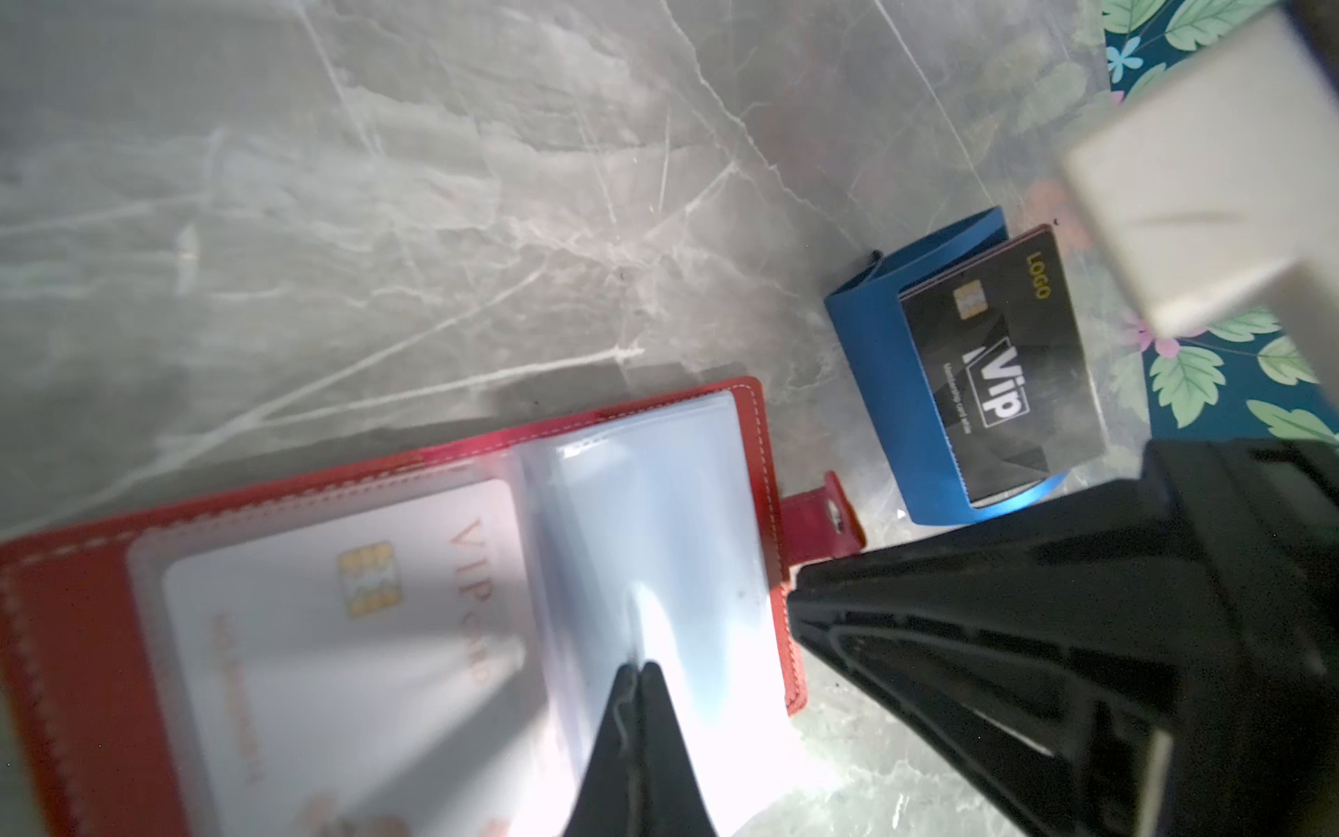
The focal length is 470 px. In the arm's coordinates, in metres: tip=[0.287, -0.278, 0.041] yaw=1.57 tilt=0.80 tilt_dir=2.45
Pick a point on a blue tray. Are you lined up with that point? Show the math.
Blue tray: pixel (883, 364)
Where the gripper would land if it went straight down: (610, 654)
Gap right in the picture ≈ 0.109 m
Gap up in the picture ≈ 0.078 m
Picture right, in the arm's axes = (cos(yaw), sin(yaw)) = (cos(1.57), sin(1.57)) = (0.001, 1.000)
Picture up, in the arm's axes = (-sin(yaw), cos(yaw)) = (-1.000, 0.001)
Move = gap right × picture right + gap up × picture up = 0.109 × (0.001, 1.000) + 0.078 × (-1.000, 0.001) = (-0.078, 0.109) m
Target = tip + move = (0.287, -0.278) + (-0.078, 0.109) = (0.209, -0.169) m
Length of the move = √((-0.078)² + 0.109²) = 0.134 m
Lined up (within 0.02 m)? 0.134 ≥ 0.02, so no
